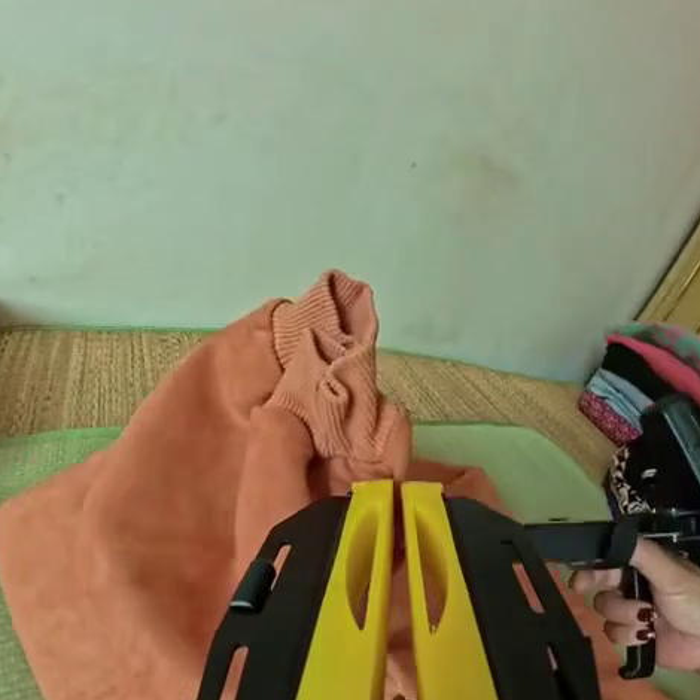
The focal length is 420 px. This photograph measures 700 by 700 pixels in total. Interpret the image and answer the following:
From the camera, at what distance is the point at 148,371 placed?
0.611 meters

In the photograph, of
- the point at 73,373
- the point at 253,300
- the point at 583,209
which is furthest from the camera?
the point at 583,209

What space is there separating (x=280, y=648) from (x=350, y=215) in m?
0.817

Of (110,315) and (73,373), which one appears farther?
(110,315)

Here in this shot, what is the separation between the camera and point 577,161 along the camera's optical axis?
979 mm

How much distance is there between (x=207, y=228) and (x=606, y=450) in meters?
1.132

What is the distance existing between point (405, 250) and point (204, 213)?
417 mm

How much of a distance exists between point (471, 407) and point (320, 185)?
0.553m

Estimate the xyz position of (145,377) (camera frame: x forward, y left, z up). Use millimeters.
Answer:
(596, 303, -24)

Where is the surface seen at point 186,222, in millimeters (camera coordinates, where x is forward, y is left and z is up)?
(684, 267, 224)

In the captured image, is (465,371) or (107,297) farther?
(465,371)

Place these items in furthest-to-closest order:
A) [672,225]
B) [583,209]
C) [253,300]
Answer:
1. [672,225]
2. [583,209]
3. [253,300]

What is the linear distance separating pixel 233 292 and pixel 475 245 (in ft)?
1.837

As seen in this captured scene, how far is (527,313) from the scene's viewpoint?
1195 millimetres

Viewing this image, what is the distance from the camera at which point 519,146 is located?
891mm

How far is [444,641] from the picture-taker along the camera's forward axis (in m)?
0.062

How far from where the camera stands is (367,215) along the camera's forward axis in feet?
2.724

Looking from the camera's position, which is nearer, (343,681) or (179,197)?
(343,681)

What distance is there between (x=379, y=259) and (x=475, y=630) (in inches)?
33.98

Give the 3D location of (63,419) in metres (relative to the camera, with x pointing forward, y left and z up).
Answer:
(0.467, 0.364, -0.058)

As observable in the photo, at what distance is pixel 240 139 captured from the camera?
0.662 m

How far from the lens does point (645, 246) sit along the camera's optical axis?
1312mm

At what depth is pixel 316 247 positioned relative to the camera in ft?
2.679
